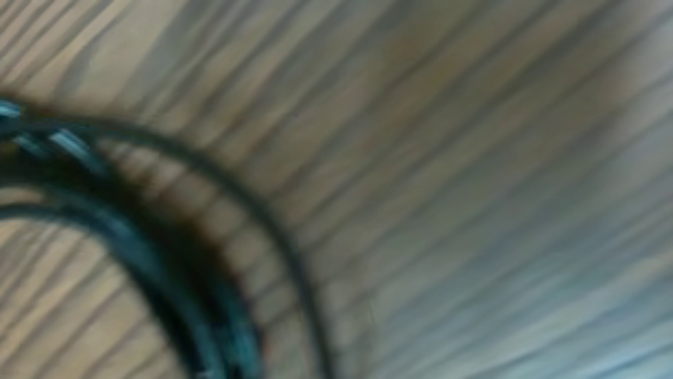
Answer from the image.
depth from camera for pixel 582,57 15.8 centimetres, roughly.
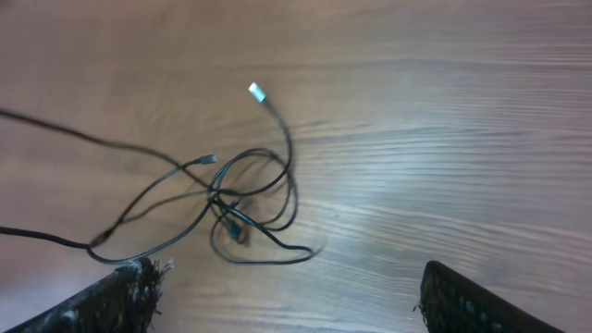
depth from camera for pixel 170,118 54.9 centimetres, roughly.
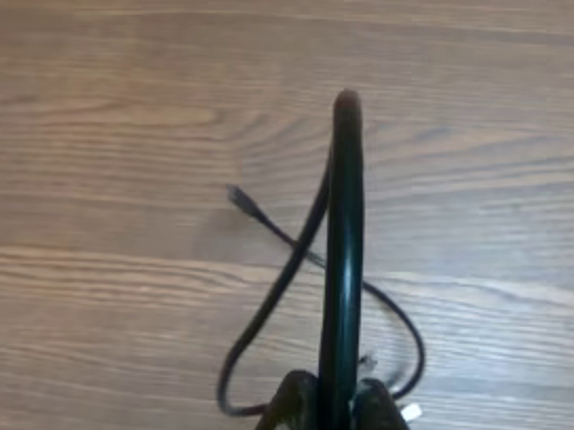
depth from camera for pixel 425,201 52.6 centimetres, roughly.
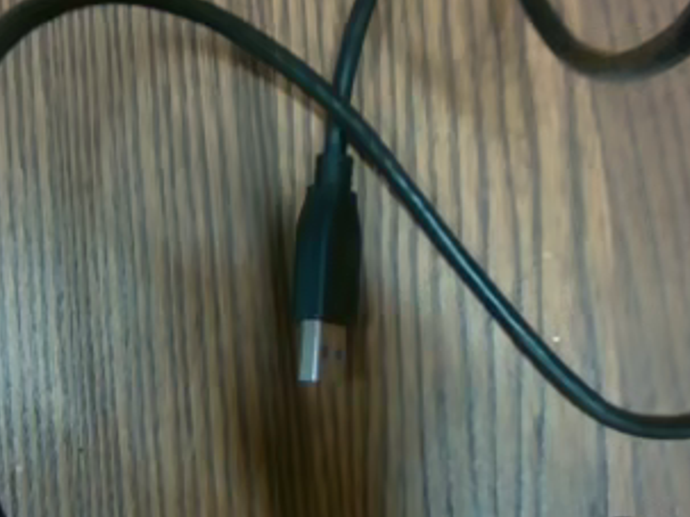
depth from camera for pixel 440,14 17.3 centimetres, roughly.
